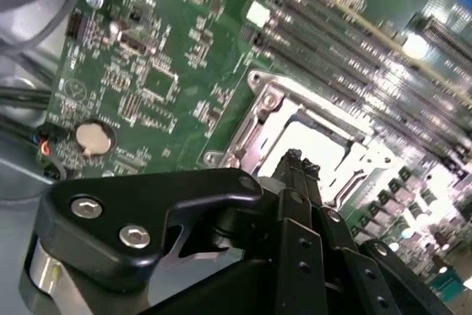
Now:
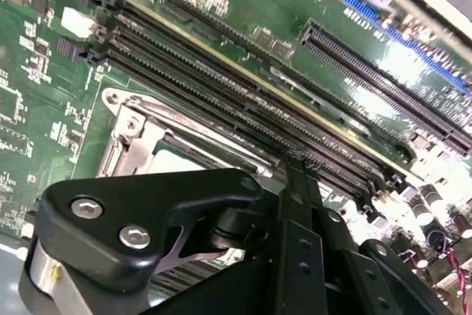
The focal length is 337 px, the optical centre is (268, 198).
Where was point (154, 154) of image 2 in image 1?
[285, 127]
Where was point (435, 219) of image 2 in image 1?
out of view
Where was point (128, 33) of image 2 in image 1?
[285, 24]
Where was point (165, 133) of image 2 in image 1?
[298, 109]
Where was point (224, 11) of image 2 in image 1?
[359, 8]
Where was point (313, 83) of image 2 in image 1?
[421, 64]
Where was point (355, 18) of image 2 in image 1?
[459, 12]
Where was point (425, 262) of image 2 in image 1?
out of view
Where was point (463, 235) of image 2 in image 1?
out of view
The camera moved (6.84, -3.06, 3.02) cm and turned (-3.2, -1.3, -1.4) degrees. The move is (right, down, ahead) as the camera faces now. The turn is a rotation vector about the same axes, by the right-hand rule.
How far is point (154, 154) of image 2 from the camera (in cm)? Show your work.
Match in image 1: (285, 127)
Lens distortion: small
Without the rotation = (285, 127) rotated by (3.2, 1.3, 1.4) degrees = (295, 108)
Disparity in x = 295 - 154 = 141 px
Pixels from centre = 295 - 268 = 27 px
Depth = (focal length * move right - pixels from centre * move ahead) / disparity = (337 * 6.84 - 27 * 3.02) / 141 = (2305.08 - 81.54) / 141 = 2223.54 / 141 = 15.8 cm
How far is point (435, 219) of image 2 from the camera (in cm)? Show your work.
Match in image 1: out of view, so can't triangulate
Depth ~ 17.8 cm
